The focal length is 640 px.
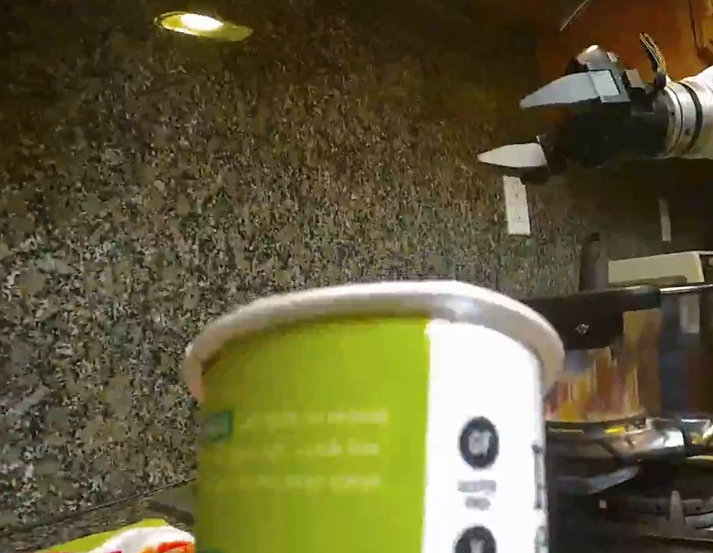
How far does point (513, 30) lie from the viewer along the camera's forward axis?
1.164 m

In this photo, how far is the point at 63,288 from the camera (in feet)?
1.769

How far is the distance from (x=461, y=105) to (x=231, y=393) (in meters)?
0.980

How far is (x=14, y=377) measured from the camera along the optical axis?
49.7cm

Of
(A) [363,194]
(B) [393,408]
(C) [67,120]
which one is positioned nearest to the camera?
(B) [393,408]

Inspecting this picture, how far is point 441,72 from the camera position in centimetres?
98.5

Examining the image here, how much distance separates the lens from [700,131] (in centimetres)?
61.9

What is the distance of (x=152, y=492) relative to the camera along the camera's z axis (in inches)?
22.28

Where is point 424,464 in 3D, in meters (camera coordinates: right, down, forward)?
(0.010, 0.025, 0.084)

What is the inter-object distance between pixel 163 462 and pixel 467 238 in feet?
1.956

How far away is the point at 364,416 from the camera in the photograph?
87mm

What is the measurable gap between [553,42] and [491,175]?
337 millimetres

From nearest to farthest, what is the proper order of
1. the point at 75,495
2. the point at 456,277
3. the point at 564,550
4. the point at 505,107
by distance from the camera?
the point at 564,550, the point at 75,495, the point at 456,277, the point at 505,107

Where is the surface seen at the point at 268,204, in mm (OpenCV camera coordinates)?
(-96, -83, 717)

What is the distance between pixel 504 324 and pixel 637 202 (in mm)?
1603

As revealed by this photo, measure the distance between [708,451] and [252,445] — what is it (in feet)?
1.232

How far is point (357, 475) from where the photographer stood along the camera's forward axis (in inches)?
3.31

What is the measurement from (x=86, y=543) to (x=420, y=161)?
683 mm

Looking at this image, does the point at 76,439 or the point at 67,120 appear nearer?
the point at 76,439

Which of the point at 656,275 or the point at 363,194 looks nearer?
the point at 363,194

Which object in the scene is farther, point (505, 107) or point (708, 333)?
point (505, 107)

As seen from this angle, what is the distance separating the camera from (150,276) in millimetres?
601

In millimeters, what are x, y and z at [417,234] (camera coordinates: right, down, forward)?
(86, -63, 899)
